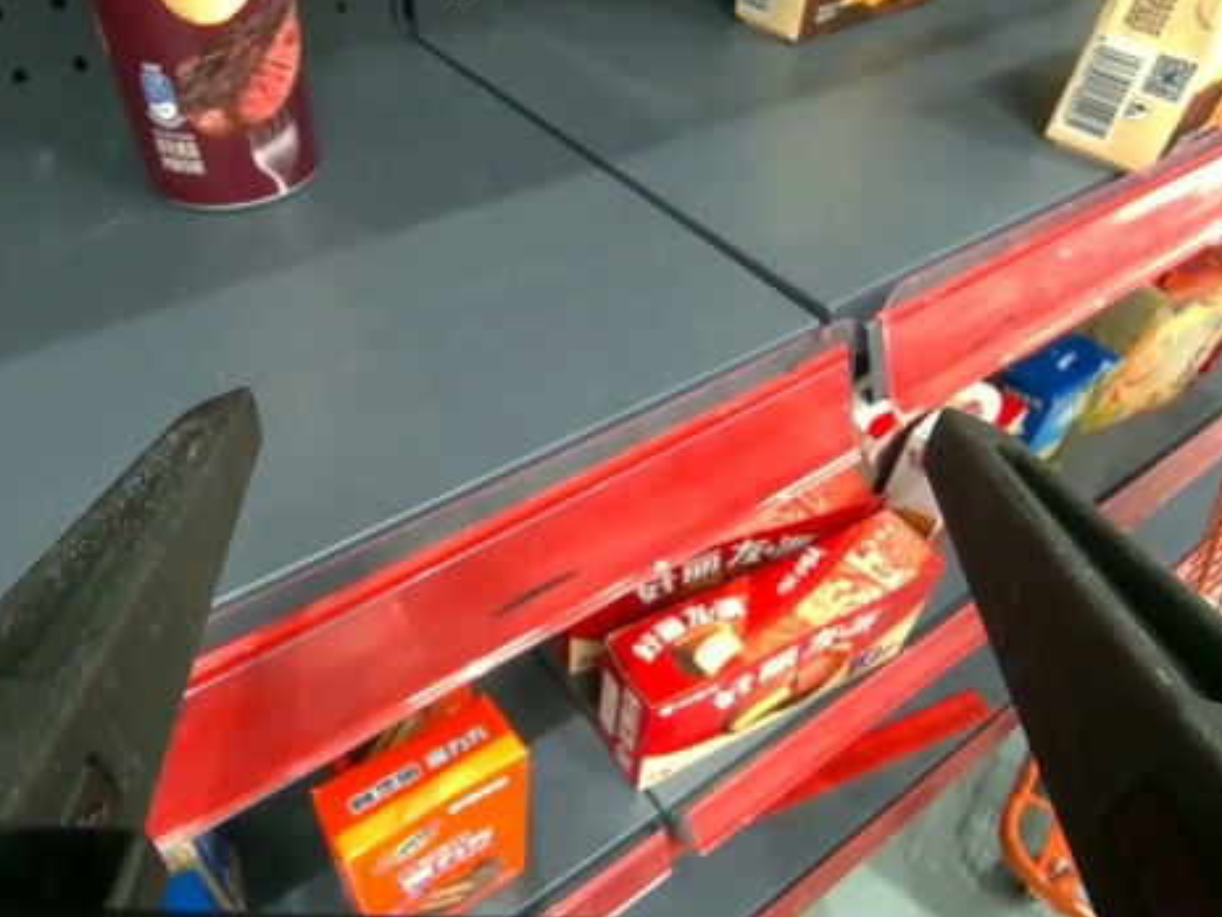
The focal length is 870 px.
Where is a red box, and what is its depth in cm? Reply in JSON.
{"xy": [738, 654], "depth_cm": 53.4}
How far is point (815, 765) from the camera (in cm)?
62.7
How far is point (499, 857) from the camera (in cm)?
50.1
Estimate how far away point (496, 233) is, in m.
0.30
